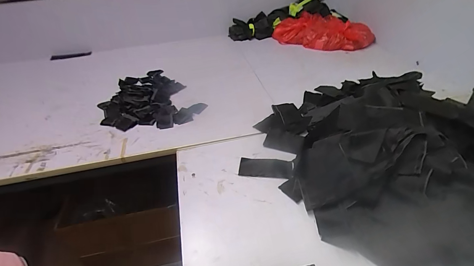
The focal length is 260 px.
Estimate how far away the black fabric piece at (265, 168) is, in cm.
57.8
